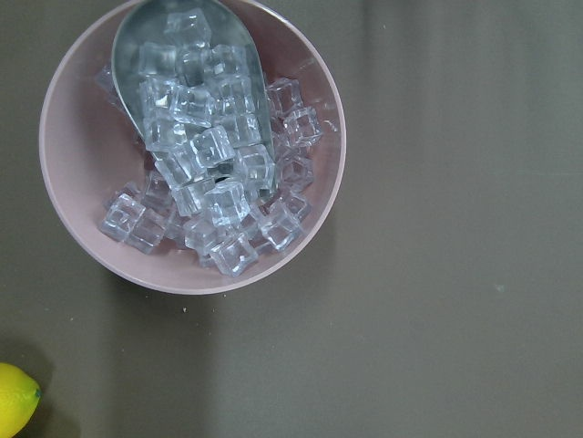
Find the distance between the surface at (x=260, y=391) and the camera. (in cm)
about 37.1 cm
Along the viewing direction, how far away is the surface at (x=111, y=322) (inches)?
about 14.5 in
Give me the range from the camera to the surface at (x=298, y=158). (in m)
about 0.328 m
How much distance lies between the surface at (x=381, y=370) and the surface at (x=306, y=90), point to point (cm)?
about 24.6 cm
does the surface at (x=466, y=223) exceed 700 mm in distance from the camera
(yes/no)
no
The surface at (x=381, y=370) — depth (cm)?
about 37.2 cm
